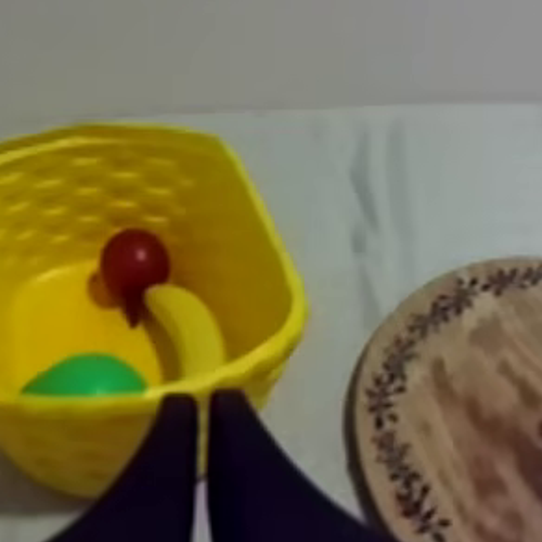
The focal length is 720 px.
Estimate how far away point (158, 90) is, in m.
0.722
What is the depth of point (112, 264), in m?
0.511
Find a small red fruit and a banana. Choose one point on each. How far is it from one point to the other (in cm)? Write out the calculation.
Small red fruit: at (134, 258), depth ≈ 50.8 cm
Banana: at (186, 333), depth ≈ 46.5 cm
Offset across the image ≈ 6.0 cm
Depth offset = 50.8 − 46.5 = 4.3 cm
Distance = √(offset across the image² + depth offset²) = √(6.0² + 4.3²) = 7.4 cm
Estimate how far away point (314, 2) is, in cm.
67.5
